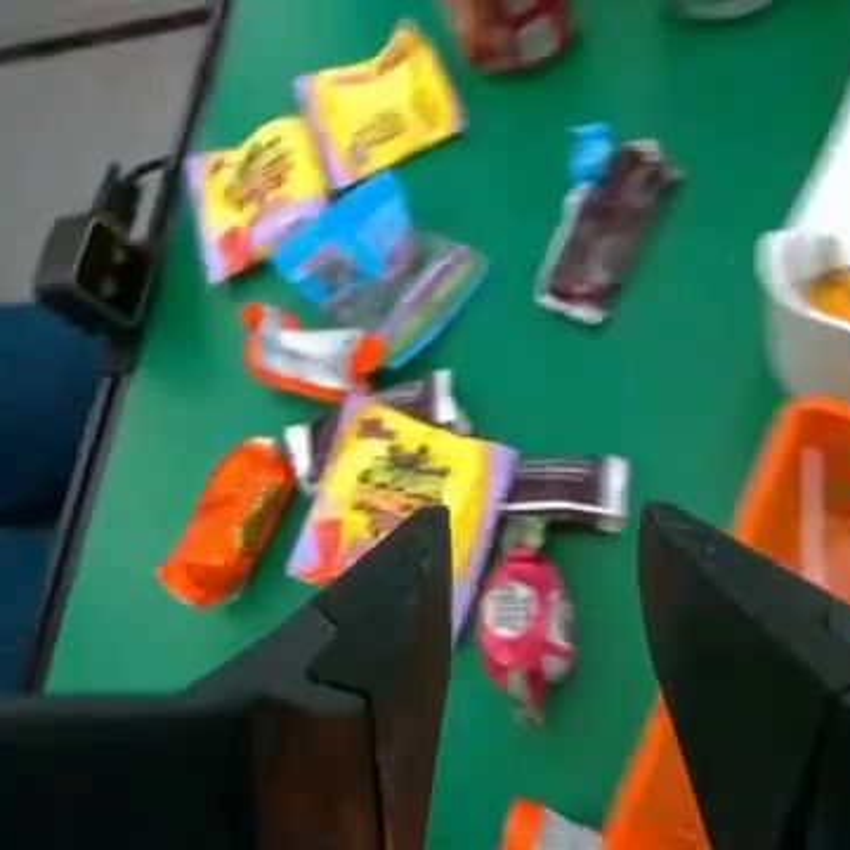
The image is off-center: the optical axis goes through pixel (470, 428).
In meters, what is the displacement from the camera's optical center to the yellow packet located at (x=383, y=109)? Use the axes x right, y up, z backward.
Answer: [-0.041, 0.160, -0.390]
